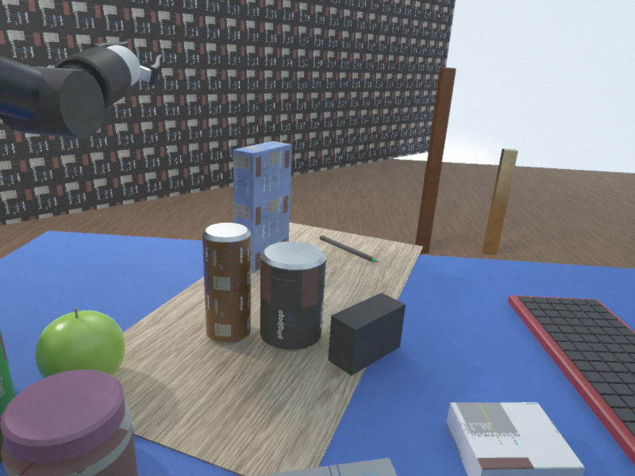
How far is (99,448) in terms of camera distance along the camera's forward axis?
24.6 centimetres

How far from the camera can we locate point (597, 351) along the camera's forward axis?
1.800ft

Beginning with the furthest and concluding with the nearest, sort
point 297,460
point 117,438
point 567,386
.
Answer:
point 567,386 > point 297,460 > point 117,438

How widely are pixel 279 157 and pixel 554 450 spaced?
510 millimetres

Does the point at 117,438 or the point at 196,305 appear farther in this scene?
the point at 196,305

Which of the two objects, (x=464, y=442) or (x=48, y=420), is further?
(x=464, y=442)

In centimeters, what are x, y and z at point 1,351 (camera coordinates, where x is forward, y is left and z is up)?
(37.1, 24.9, -9.0)

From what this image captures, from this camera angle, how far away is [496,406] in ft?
1.421

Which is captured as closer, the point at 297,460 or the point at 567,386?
the point at 297,460

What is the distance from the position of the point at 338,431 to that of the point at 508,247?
2.585 metres

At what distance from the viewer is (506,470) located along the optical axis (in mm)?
368

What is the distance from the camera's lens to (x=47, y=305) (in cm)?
61.2

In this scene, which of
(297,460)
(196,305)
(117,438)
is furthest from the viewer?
(196,305)

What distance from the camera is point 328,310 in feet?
2.073

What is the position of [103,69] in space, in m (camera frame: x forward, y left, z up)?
(0.582, 0.265, 0.209)

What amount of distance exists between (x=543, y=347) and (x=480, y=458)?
0.822 ft

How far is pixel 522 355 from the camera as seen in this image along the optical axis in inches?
22.13

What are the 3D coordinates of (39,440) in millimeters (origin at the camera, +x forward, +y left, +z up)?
(228, 135, -98)

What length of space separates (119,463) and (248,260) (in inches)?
11.29

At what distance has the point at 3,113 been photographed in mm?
483

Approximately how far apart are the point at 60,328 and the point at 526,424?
43.0cm

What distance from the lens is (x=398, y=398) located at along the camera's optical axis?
0.478 m

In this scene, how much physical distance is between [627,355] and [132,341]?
1.874 ft
